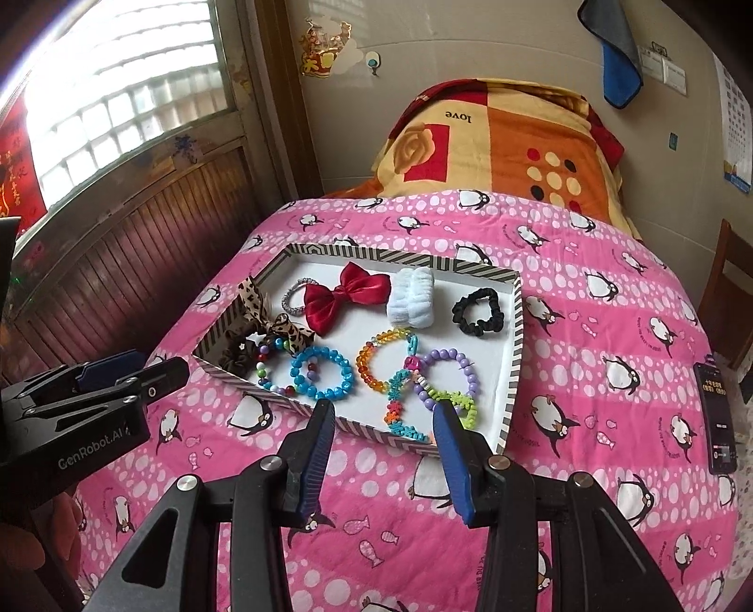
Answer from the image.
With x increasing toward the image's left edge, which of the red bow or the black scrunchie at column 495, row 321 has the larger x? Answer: the red bow
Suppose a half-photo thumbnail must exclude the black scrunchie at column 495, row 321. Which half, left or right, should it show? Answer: left
